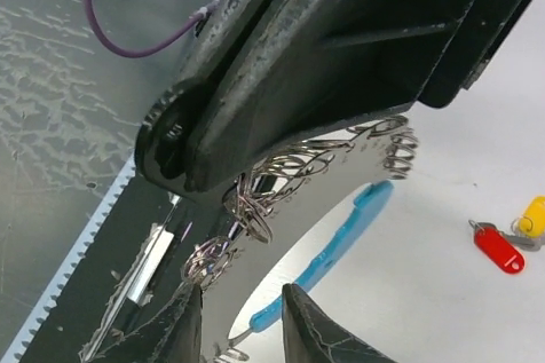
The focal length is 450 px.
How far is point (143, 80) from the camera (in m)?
0.477
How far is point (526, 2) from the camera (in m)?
0.116
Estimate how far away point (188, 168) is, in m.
0.087
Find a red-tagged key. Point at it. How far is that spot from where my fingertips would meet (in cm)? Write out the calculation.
Where the fingertips would meet: at (242, 292), depth ≈ 14.9 cm
Red-tagged key: at (504, 254), depth ≈ 38.7 cm
Ahead = object depth − fingertip depth = 38.7 − 14.9 = 23.8 cm
Right of the fingertips ≈ 22.5 cm
Down from the fingertips ≈ -0.6 cm
Total distance = √(ahead² + right² + down²) = √(23.8² + 22.5² + (-0.6)²) = 32.8 cm
